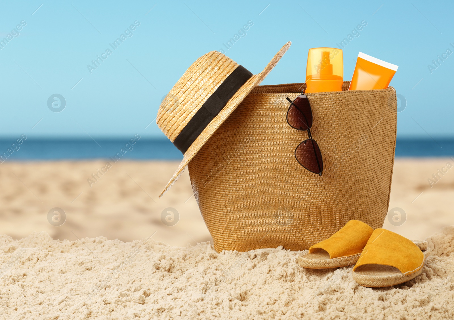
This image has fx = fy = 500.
From this vantage point, how far off is the hat crown @ <192, 91>?

95.5 cm

The hat crown @ <192, 91> is how far from the straw hat @ <205, 101>?

3.5 cm

Tell me how far it is between the straw beach bag @ <282, 187> and the sunglasses @ <304, 123>.

12.7 cm

The straw hat @ <205, 101> is how far from the camera?

94.0 cm

So which is further, the point at <383, 77> or the pair of slippers @ <369, 254>?

the point at <383, 77>

Let me know the depth of the point at <211, 104>.

93.7 cm

Looking at this photo, is the point at <395, 257> or the point at <258, 232> farther from where the picture was taken?

the point at <258, 232>

Distance from the pair of slippers @ <369, 254> to the point at <395, 257>?

4.1 cm

